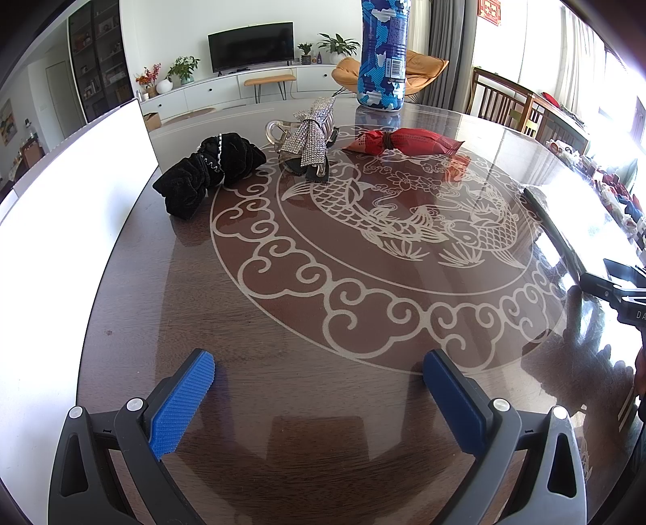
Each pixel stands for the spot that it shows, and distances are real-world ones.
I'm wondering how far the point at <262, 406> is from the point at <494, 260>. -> Roughly 18 cm in a straight line.
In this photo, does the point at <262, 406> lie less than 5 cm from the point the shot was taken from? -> No.
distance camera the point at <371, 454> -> About 9 cm.
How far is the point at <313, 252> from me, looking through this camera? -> Maybe 16 cm.
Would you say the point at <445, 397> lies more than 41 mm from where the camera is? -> Yes.
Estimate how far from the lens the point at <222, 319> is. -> I'd estimate 13 cm.
